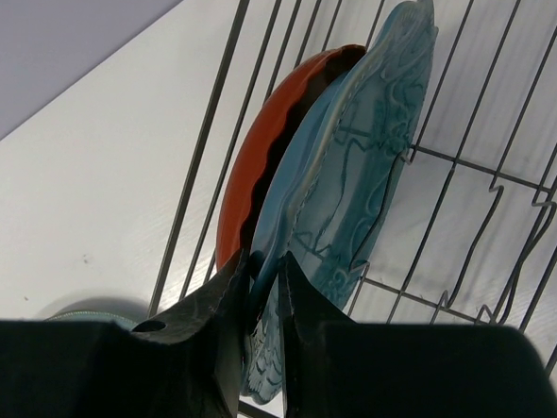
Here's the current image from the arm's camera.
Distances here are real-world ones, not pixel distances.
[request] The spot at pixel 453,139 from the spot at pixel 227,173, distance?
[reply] roughly 7.3 in
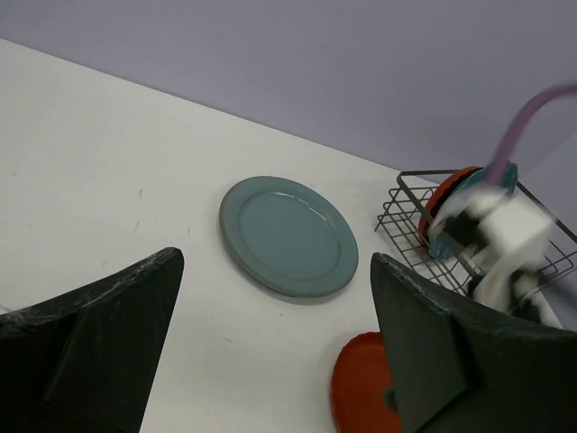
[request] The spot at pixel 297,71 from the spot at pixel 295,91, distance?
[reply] roughly 1.5 in
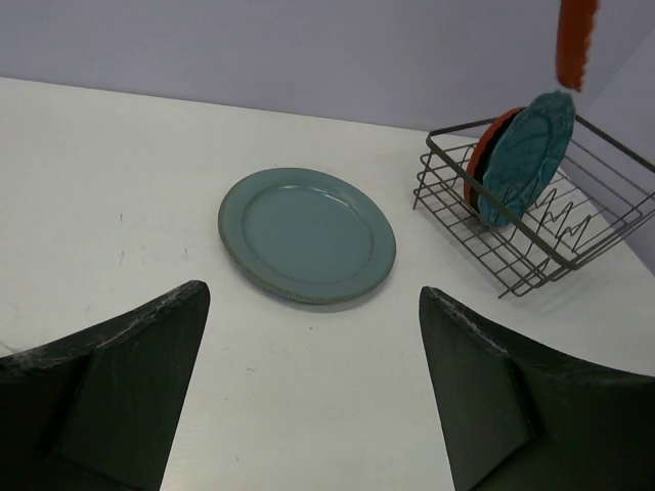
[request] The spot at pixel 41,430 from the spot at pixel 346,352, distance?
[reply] roughly 14.2 in
